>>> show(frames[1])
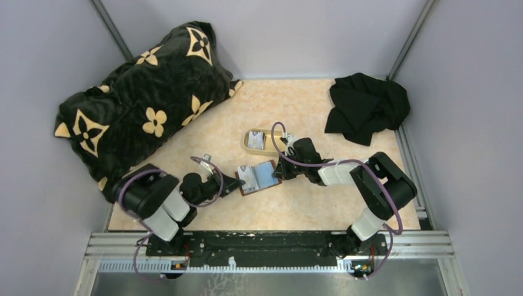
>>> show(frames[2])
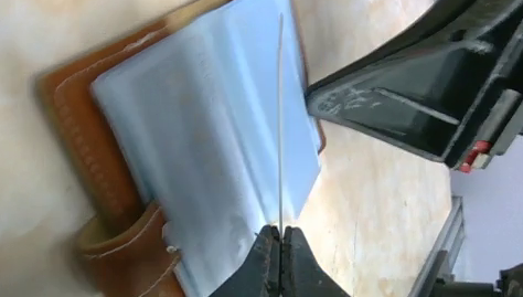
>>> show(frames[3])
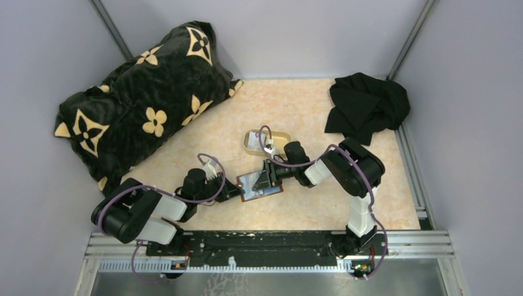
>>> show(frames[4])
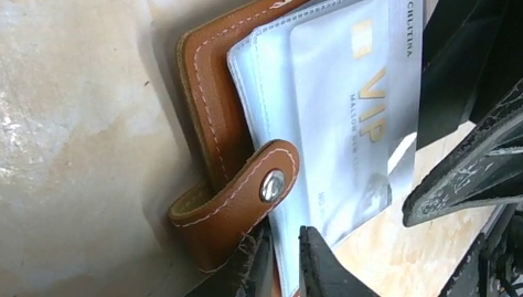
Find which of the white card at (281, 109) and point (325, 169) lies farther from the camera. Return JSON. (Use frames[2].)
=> {"result": "point (325, 169)"}
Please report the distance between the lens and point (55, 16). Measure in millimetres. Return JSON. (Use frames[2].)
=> {"result_mm": 135}
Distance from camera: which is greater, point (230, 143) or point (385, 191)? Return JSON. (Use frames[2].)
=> {"result": "point (385, 191)"}
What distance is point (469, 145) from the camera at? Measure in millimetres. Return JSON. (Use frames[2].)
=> {"result_mm": 239}
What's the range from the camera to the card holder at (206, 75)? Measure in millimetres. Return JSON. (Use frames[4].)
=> {"result_mm": 118}
